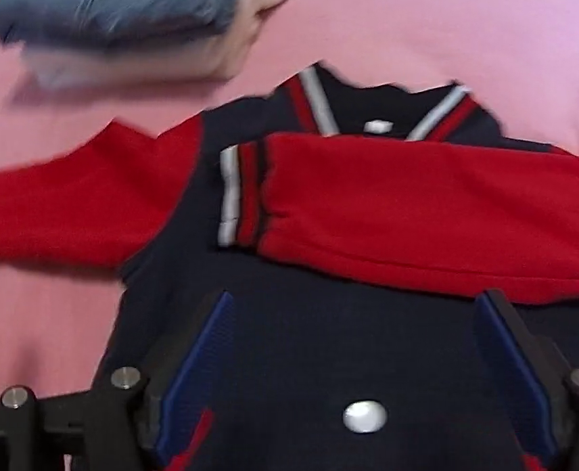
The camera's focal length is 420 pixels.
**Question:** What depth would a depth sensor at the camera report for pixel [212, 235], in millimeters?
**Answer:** The camera is 252 millimeters from pixel [212, 235].

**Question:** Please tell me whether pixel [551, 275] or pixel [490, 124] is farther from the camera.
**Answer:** Looks like pixel [490, 124].

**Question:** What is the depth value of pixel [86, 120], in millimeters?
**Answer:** Approximately 343 millimeters.

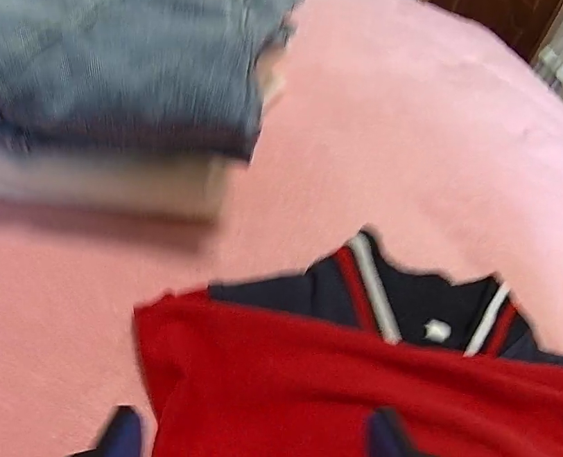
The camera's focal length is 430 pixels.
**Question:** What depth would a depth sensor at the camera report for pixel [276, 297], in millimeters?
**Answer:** The camera is 200 millimeters from pixel [276, 297].

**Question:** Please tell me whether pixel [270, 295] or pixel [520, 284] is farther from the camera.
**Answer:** Looks like pixel [520, 284].

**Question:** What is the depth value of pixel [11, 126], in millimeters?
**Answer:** Approximately 178 millimeters.

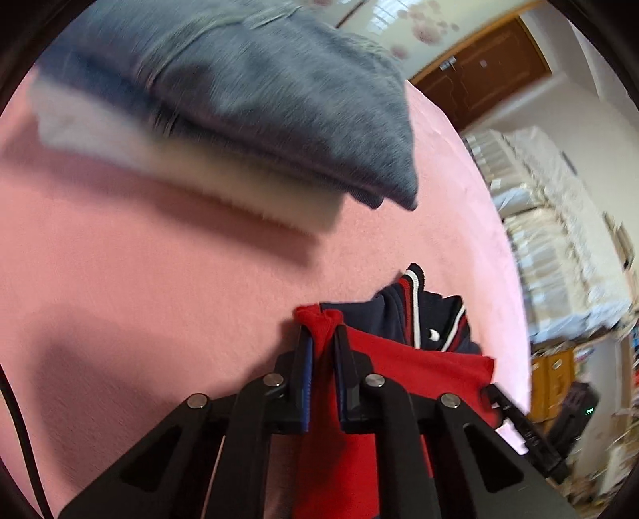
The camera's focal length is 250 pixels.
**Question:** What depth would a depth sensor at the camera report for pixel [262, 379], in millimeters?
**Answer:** The camera is 73 millimeters from pixel [262, 379].

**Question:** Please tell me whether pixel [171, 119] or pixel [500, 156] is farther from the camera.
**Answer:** Looks like pixel [500, 156].

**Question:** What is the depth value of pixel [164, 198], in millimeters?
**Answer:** Approximately 101 millimeters.

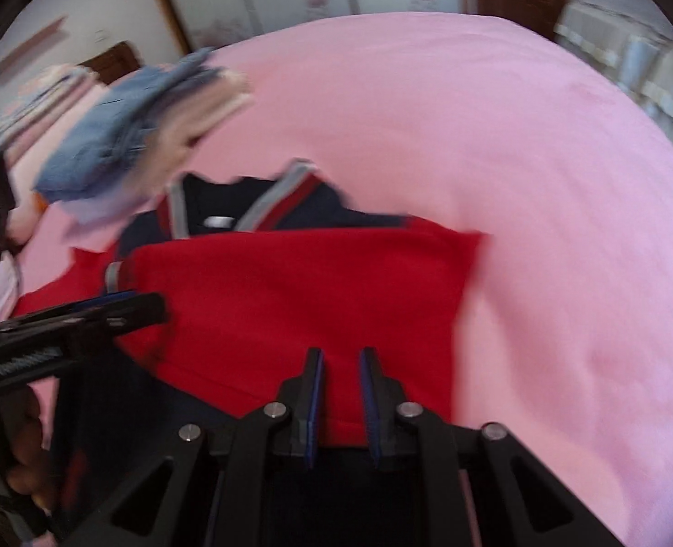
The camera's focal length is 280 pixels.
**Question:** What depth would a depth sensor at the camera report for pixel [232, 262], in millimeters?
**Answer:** The camera is 157 millimeters from pixel [232, 262].

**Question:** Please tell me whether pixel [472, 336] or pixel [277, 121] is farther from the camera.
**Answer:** Looks like pixel [277, 121].

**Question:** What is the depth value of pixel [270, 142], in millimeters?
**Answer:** Approximately 254 millimeters.

